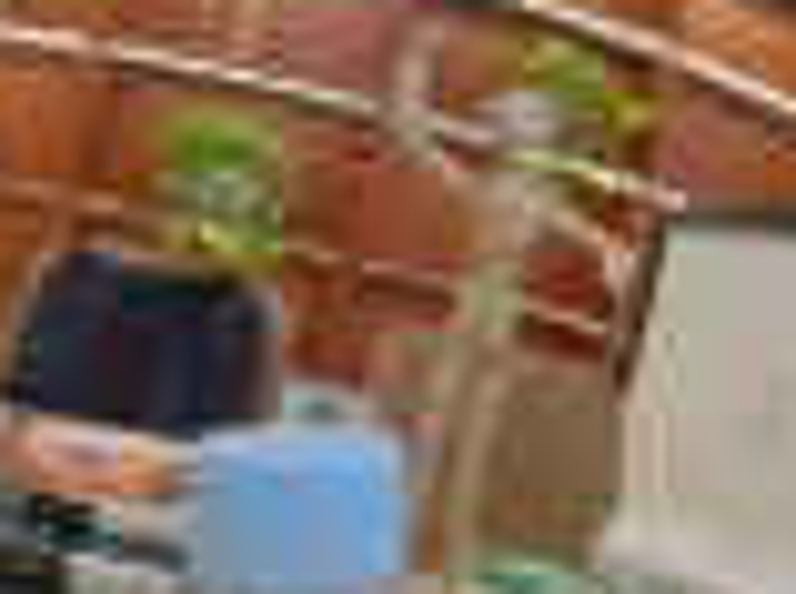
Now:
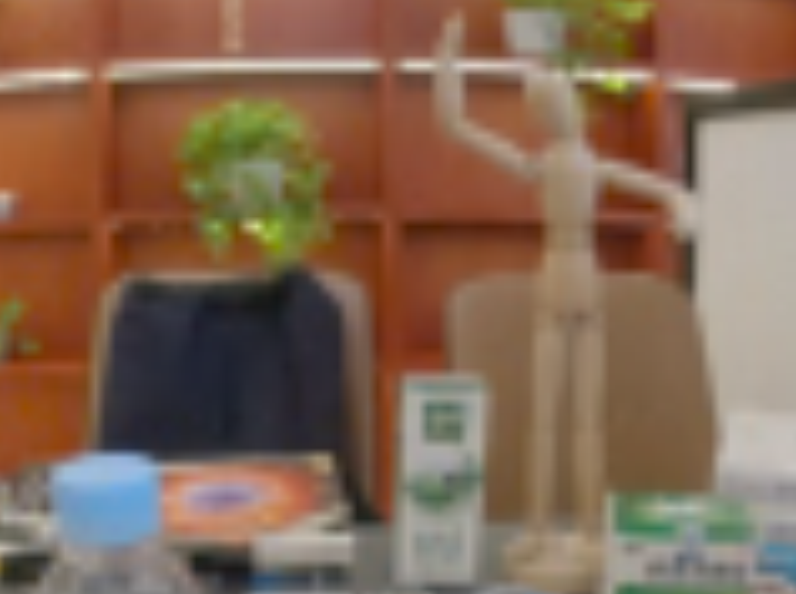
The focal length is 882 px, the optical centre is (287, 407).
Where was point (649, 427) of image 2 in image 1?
[547, 509]
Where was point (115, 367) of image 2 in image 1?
[32, 325]
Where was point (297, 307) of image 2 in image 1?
[223, 309]
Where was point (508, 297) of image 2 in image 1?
[437, 351]
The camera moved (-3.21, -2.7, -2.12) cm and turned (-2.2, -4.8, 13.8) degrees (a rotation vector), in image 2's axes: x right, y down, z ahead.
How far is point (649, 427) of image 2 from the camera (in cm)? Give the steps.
Match in image 1: (547, 509)
Lens distortion: too large to triangulate
Estimated depth ≈ 121.1 cm
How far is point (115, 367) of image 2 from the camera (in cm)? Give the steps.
Match in image 1: (32, 325)
Lens distortion: too large to triangulate
Estimated depth ≈ 114.5 cm
